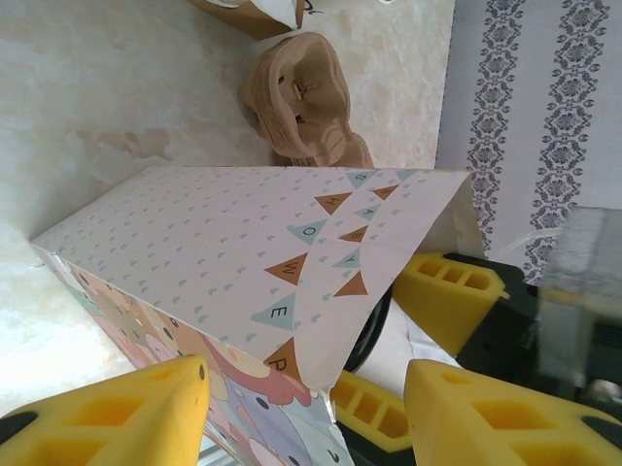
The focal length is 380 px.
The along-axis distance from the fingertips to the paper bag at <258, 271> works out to 6.2 cm.
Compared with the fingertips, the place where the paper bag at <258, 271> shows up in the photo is higher.
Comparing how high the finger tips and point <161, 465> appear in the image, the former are higher.
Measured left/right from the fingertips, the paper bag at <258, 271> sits 2.0 cm to the left.
